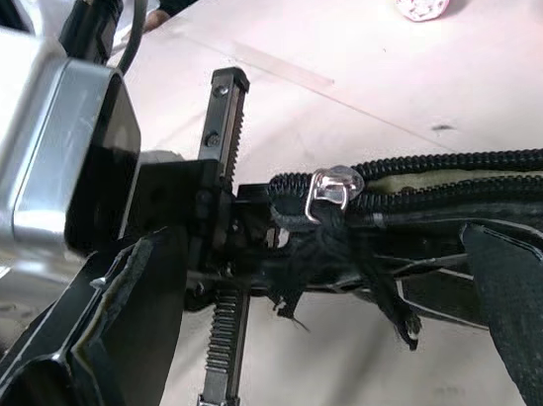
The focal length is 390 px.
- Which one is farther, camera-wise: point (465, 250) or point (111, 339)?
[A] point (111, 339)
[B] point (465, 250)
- B
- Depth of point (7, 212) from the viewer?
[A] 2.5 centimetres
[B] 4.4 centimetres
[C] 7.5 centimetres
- C
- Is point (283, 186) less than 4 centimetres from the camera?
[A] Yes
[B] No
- B
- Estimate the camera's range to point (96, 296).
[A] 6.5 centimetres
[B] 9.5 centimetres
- A
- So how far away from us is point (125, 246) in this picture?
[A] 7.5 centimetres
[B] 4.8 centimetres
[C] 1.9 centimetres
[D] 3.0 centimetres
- A
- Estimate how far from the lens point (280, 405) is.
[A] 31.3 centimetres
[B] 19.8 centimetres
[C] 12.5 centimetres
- B
